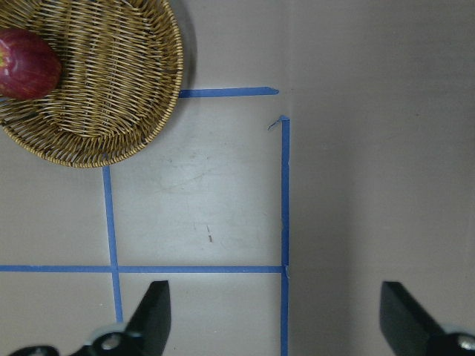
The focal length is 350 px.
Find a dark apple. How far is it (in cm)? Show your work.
Pixel: (30, 64)
Edge pixels: (30, 32), (30, 99)
Apparent size = 99 - 32 = 67 px
Physical size ~ 7.2 cm
Distance = focal length * physical size / apparent size = 350 * 7.2 / 67 = 37.6 cm
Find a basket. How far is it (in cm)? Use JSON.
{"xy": [117, 47], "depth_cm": 42.0}
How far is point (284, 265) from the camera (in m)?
0.465
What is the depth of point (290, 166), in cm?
44.1
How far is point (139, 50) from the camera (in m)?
0.419
